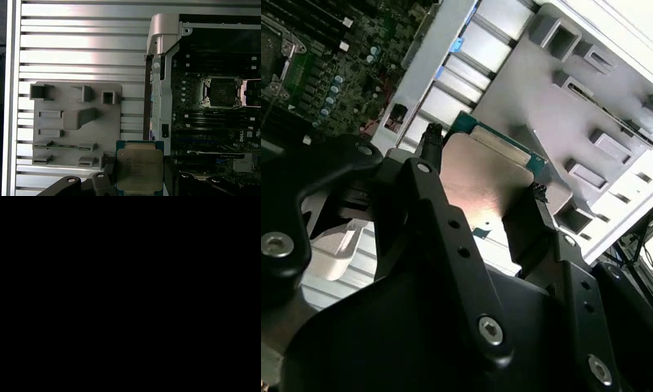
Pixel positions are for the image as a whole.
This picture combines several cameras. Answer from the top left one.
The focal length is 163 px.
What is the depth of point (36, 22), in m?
0.411
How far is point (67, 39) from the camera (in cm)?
40.9
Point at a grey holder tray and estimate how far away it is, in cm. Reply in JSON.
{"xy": [78, 122], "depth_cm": 26.2}
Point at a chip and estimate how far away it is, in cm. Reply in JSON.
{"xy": [139, 167], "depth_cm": 14.7}
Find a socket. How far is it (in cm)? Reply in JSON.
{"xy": [222, 92], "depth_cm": 37.3}
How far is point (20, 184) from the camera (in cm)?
41.2
